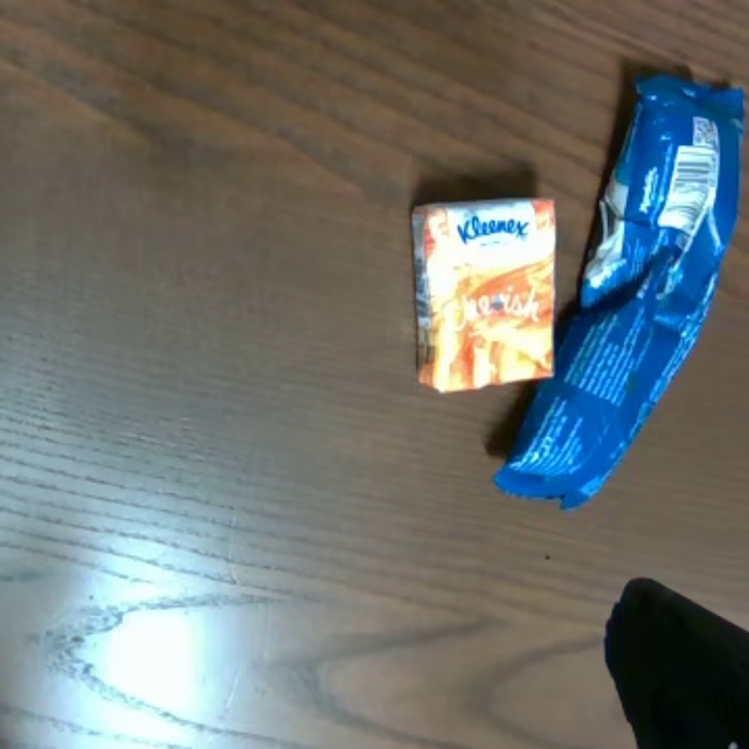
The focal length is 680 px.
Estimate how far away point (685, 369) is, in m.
0.327
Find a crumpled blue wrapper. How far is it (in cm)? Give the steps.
Position in the image: (633, 294)
Endpoints: (562, 506), (711, 84)
Size in pixels = √((711 - 562)² + (506 - 84)²) = 448 px
True size ≈ 19.2 cm
Depth = focal length · true size / size in pixels = 680 · 19.2 / 448 = 29.1 cm
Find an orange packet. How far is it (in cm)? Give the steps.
Position in the image: (487, 296)
Endpoints: (483, 200), (483, 388)
Size in pixels = 388 - 200 = 188 px
True size ≈ 7.4 cm
Depth = focal length · true size / size in pixels = 680 · 7.4 / 188 = 26.8 cm
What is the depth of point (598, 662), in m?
0.358
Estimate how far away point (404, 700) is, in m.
0.339
